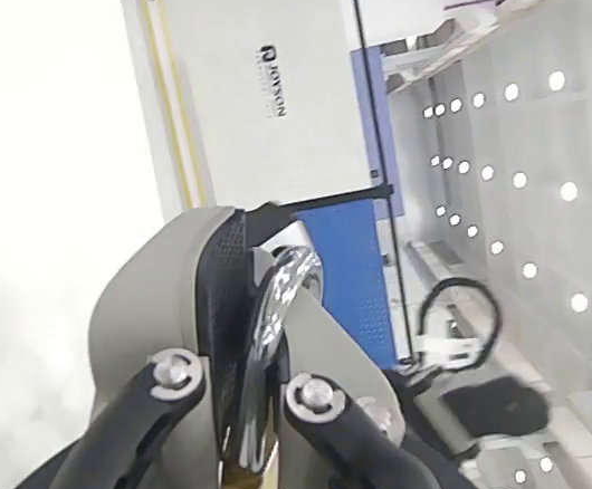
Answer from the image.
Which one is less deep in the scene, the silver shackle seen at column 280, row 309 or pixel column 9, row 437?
the silver shackle seen at column 280, row 309
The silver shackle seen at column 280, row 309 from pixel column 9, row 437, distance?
about 0.27 m
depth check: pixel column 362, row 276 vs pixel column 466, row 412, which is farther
pixel column 362, row 276
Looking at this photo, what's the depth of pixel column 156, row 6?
about 2.91 m
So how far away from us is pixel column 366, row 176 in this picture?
about 2.99 m
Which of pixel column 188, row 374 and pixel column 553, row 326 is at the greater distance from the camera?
pixel column 553, row 326
